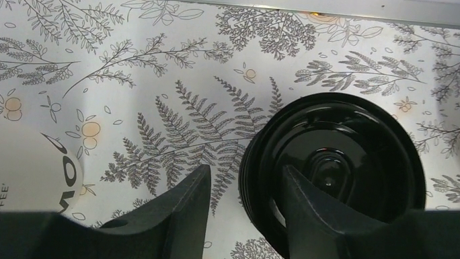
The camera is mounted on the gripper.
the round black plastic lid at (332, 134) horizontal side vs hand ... right
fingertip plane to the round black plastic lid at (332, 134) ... 18 mm
